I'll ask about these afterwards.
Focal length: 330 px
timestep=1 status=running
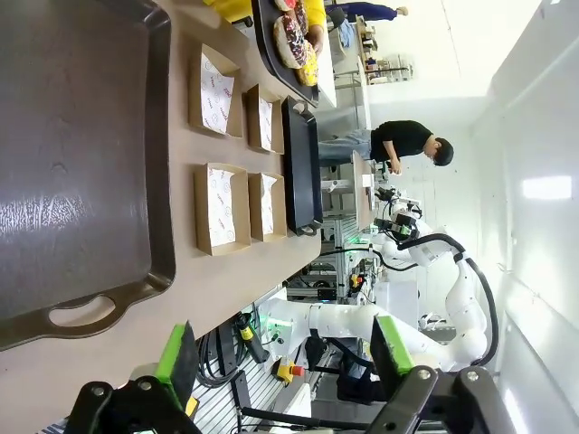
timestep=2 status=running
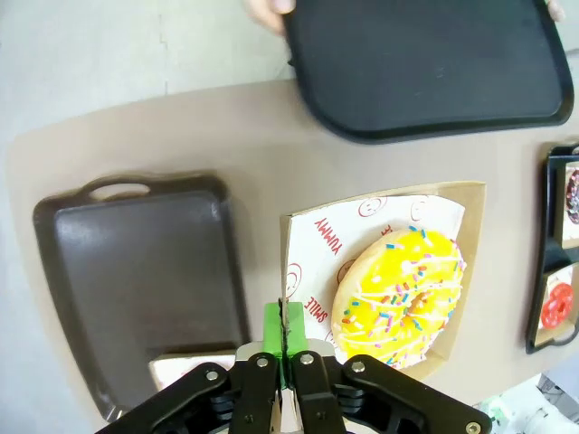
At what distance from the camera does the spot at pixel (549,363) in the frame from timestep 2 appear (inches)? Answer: 20.2
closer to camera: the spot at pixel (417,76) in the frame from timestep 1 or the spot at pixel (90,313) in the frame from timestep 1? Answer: spot at pixel (90,313) in the frame from timestep 1
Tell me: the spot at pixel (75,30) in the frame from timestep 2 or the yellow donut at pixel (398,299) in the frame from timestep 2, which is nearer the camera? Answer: yellow donut at pixel (398,299) in the frame from timestep 2
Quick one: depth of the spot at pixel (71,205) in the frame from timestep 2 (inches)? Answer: 14.6
